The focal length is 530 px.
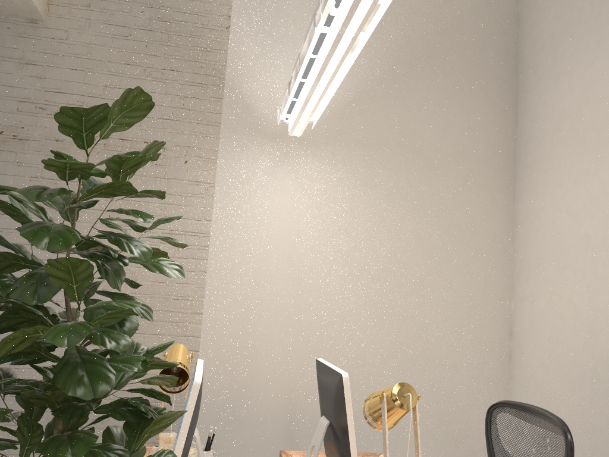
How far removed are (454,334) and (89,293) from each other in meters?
2.73

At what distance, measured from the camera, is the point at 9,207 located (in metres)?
0.85

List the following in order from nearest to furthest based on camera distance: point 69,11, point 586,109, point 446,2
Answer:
point 586,109 < point 69,11 < point 446,2

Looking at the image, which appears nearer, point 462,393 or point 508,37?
point 462,393

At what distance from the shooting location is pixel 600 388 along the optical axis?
8.59 feet

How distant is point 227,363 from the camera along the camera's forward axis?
3.09 meters

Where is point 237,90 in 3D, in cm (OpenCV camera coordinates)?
(-42, -91, 328)

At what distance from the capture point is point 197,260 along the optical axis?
10.2 feet

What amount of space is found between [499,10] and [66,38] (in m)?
2.86

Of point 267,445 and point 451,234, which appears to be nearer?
point 267,445

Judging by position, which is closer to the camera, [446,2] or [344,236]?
[344,236]

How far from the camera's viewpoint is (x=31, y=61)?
3.08 meters

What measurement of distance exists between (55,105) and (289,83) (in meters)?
1.50

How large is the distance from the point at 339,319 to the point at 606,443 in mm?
1504

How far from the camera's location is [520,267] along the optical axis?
340cm

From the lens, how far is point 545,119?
328 cm

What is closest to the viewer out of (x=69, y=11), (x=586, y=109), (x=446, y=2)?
(x=586, y=109)

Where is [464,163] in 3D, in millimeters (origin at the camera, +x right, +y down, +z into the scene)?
(1064, -483, 3501)

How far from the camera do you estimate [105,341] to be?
729 mm

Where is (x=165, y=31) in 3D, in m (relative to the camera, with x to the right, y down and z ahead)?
(-0.86, -1.26, 3.24)

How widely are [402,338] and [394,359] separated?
0.45 ft

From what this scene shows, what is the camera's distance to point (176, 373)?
2220 mm

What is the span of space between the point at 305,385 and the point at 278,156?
1.40m
